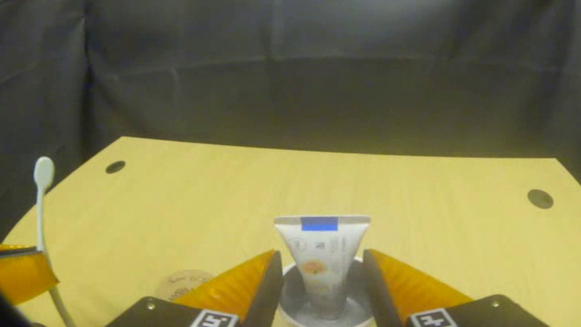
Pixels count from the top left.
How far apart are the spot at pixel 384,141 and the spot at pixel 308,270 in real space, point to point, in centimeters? Estimated: 40.9 centimeters.
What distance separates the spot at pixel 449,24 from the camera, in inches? Close to 12.5 inches.
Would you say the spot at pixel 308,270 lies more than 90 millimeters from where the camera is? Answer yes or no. Yes.
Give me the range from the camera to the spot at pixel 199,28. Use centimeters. The depth is 49.8 centimeters.
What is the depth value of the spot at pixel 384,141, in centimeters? Around 48.0 centimeters.
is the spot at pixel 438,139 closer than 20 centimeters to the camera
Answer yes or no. No.
